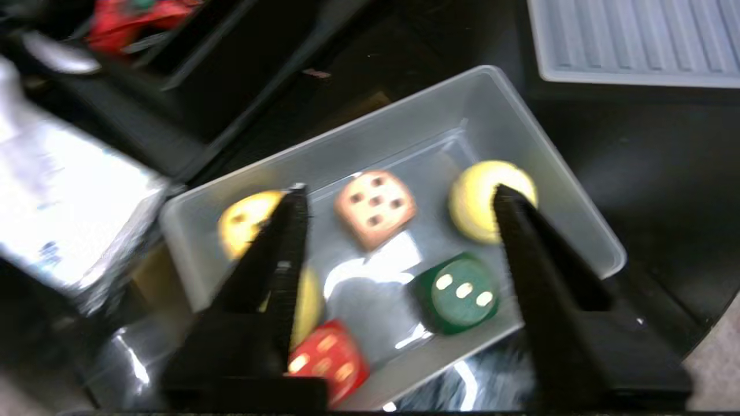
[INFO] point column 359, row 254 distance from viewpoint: 31.8 cm
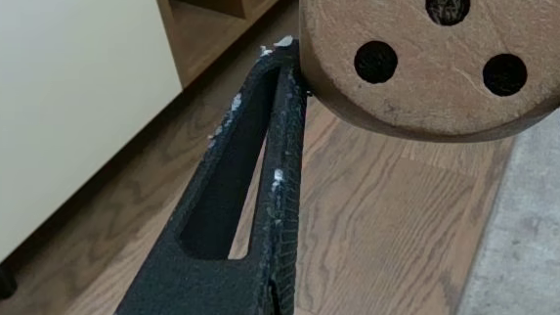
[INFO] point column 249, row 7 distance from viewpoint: 111.1 cm
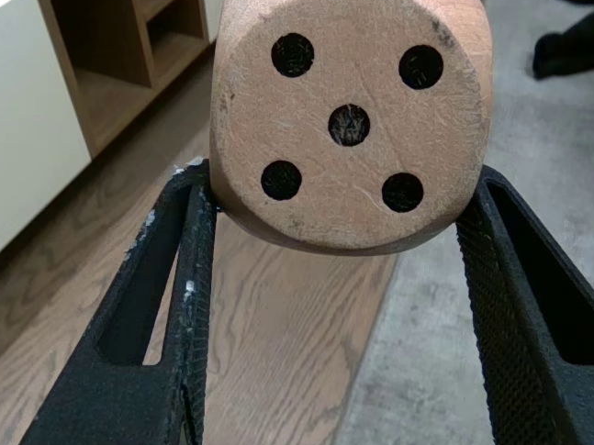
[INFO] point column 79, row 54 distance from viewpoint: 105.3 cm
